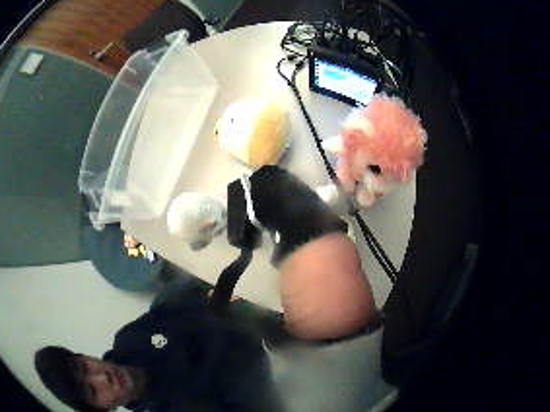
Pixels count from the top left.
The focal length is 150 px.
Q: Find the real distance, not the image one, between the point at 94,140 and the point at 103,259.
(A) 625 mm (B) 1116 mm
A: (B)
Q: What's the camera's distance to the point at 133,94?
(A) 531 mm (B) 355 mm (C) 238 mm
A: (C)
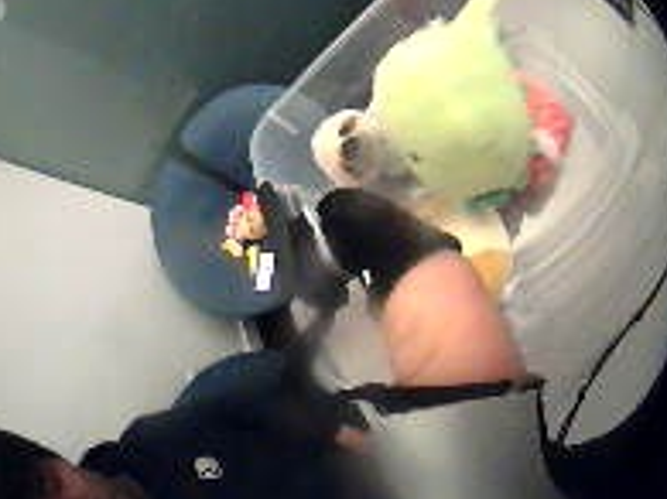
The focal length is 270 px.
Q: Find the real distance, not the image one, between the point at 138,247 and the point at 94,220.
(A) 258 mm (B) 131 mm
A: (A)
Q: What's the camera's distance to the point at 138,247?
(A) 1502 mm (B) 1048 mm
A: (B)
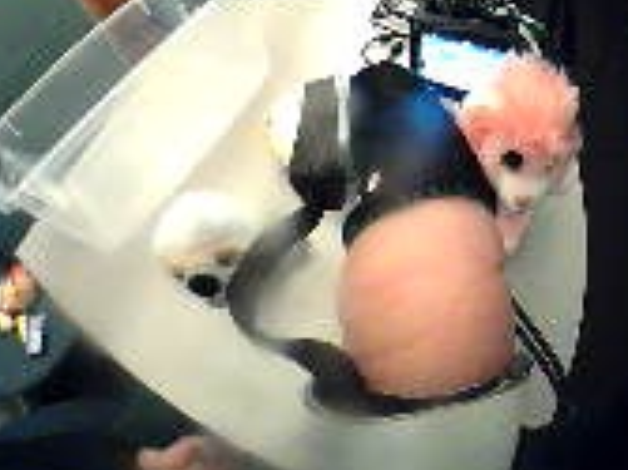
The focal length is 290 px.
Q: Find the real distance, not the image one, between the point at 39,174 and the point at 73,193.
(A) 12 mm (B) 55 mm (C) 116 mm (D) 26 mm
A: (B)
Q: What's the camera's distance to the point at 73,193?
(A) 388 mm (B) 153 mm (C) 244 mm
A: (C)
